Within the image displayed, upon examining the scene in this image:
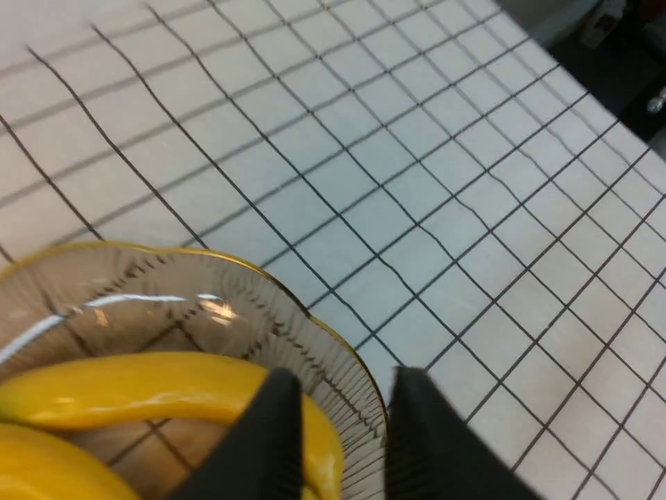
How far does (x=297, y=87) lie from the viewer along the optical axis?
1.706ft

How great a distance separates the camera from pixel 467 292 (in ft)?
1.52

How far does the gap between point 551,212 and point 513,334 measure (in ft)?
0.45

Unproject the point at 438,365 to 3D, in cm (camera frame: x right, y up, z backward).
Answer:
(7.2, -7.8, -42.4)

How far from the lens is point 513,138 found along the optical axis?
0.57 metres

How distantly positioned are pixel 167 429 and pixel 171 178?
175 millimetres

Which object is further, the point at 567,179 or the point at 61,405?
the point at 567,179

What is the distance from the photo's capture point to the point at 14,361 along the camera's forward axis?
31.7cm

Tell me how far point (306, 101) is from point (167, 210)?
6.36 inches

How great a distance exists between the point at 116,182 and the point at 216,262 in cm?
11.0

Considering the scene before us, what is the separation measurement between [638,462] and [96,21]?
19.87 inches

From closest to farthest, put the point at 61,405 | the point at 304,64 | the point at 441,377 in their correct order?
the point at 61,405 < the point at 441,377 < the point at 304,64

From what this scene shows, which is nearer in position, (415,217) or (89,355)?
(89,355)

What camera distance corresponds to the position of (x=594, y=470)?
1.362 feet

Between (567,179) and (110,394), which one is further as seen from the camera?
(567,179)

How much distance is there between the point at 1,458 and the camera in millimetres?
260

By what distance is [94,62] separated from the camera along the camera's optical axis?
1.514 feet

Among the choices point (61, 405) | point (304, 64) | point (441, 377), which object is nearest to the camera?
point (61, 405)

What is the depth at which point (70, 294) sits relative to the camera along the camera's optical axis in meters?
0.34

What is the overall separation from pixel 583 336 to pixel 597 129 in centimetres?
24.7

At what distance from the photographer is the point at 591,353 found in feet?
1.54

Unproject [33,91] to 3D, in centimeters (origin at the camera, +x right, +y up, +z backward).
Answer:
(-20.4, 10.8, -43.2)

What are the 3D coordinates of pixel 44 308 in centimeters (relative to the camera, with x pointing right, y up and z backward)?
(-15.1, -3.1, -32.9)
